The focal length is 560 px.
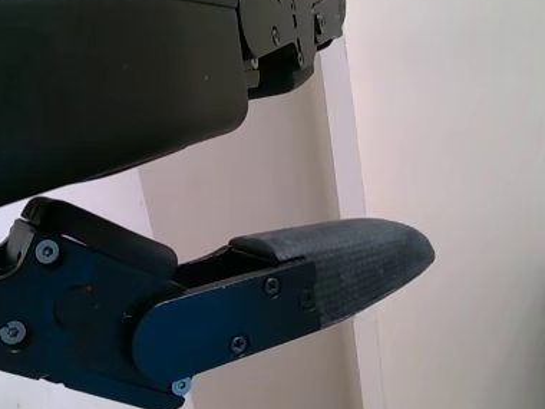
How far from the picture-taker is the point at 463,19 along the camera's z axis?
0.436 metres

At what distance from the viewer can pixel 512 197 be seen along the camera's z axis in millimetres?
446

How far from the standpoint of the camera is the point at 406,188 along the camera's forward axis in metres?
0.458

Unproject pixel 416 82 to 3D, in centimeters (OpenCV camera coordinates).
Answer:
(10.6, -9.0, 44.7)

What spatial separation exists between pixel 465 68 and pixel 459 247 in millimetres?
134

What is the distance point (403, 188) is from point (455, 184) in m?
0.037

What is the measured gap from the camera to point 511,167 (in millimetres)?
444

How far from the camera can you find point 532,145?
0.440 metres

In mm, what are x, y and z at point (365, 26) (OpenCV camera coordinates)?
(67, -132, 444)

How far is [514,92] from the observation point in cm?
43.9

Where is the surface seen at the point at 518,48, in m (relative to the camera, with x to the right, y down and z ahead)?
(0.173, -0.110, 0.434)

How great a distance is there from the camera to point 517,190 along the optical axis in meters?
0.445

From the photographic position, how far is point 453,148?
449mm

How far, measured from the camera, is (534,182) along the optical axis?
1.451 feet
